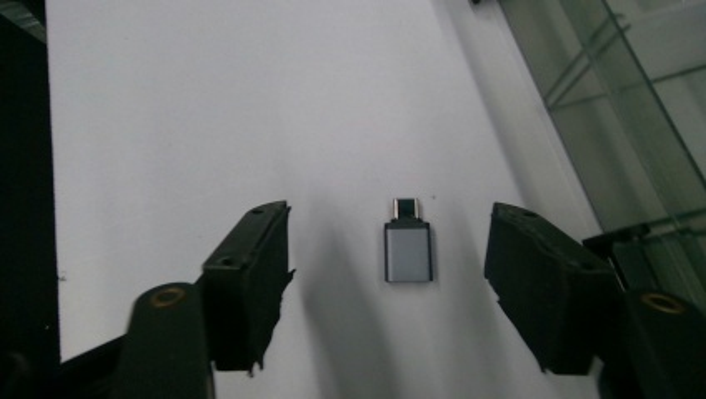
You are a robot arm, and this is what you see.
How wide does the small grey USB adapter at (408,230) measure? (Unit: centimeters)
1.4 cm

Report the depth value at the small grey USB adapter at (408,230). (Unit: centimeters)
11.3 cm

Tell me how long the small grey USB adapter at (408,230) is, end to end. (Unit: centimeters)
2.6 cm

